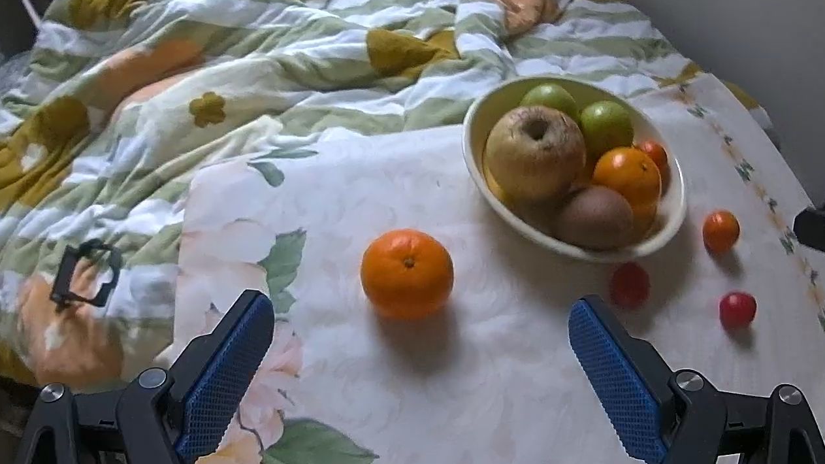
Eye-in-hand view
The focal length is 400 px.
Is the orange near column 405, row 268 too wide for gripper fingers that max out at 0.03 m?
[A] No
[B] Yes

[B]

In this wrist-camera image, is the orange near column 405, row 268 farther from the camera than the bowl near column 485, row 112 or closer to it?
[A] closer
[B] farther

[A]

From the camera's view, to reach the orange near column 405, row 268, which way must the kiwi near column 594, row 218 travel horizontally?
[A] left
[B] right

[A]

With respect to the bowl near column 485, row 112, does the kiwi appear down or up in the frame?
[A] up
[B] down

[B]

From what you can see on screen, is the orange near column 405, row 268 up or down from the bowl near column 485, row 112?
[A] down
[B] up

[A]

